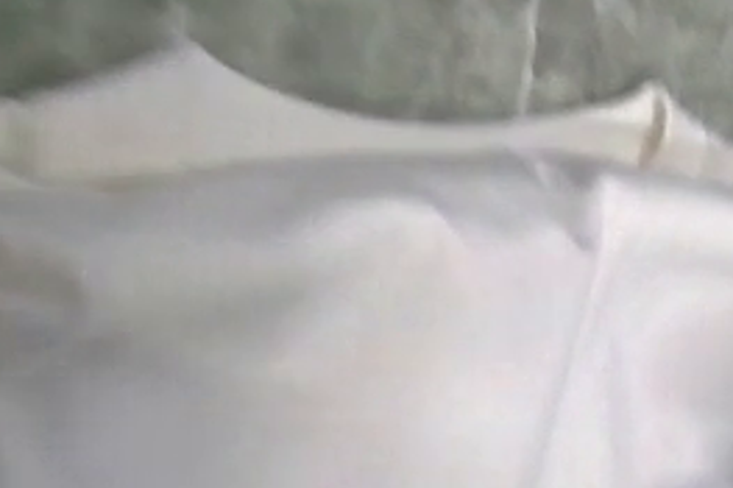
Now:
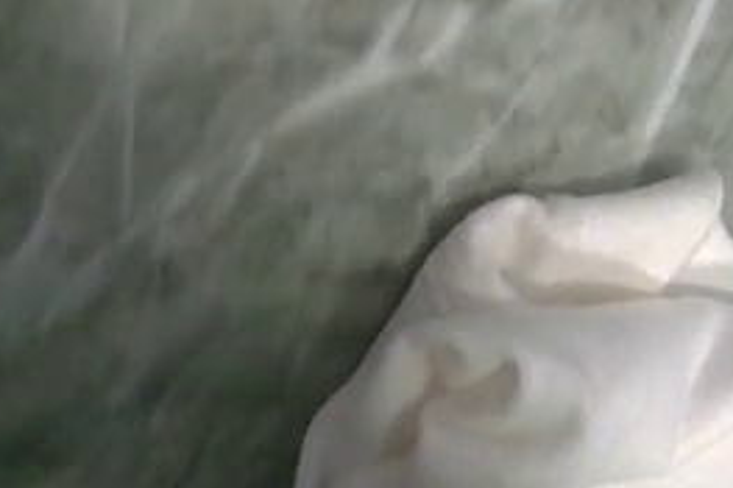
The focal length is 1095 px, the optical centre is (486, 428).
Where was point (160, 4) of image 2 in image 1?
out of view
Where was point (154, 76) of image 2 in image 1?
out of view
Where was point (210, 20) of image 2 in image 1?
out of view
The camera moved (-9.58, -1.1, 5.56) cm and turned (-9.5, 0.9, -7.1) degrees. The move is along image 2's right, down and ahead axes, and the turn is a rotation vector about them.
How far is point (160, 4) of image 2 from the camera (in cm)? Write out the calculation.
Match in image 1: out of view, so can't triangulate
Depth by eye ≈ 9.9 cm
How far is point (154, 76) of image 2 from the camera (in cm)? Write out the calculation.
Match in image 1: out of view, so can't triangulate
Depth by eye ≈ 10.3 cm
